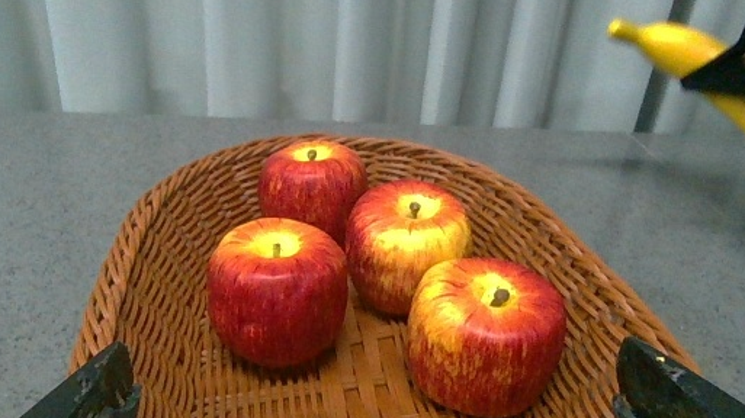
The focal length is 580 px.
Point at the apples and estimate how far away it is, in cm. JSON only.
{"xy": [278, 291], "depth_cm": 25.5}
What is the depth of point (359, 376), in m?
0.292
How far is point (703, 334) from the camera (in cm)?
34.3
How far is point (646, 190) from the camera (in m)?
0.517
